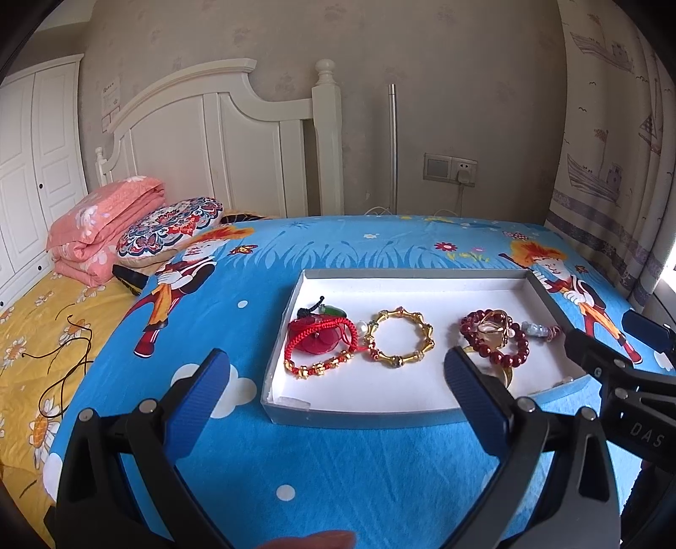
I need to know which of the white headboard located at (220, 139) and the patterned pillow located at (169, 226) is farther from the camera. The white headboard
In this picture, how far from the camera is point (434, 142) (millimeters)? Approx. 702 mm
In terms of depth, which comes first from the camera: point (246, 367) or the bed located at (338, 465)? The bed located at (338, 465)
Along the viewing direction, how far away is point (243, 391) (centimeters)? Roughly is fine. Approx. 20 cm
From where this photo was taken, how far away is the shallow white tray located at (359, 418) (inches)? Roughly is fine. Approx. 6 in
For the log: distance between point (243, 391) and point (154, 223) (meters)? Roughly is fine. Approx. 0.72 m
